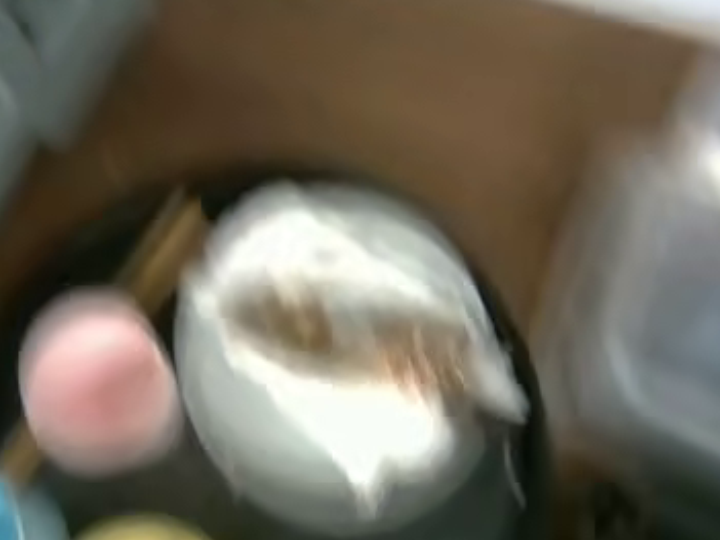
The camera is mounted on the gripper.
**Quick one: depth of the point at (380, 191)?
A. 66.3 centimetres
B. 98.8 centimetres
C. 147.2 centimetres
D. 44.5 centimetres**
D

**Give the depth of the point at (308, 419) relative to the camera.
A. 39.2 centimetres
B. 20.9 centimetres**
A

**Distance of the point at (677, 454) from the lens?
A. 21.4 centimetres
B. 39.3 centimetres**
B

**What is the direct line distance between the point at (472, 50) and the point at (308, 419)?
A. 12.9 centimetres
B. 28.2 centimetres
C. 19.1 centimetres
D. 41.8 centimetres**
B

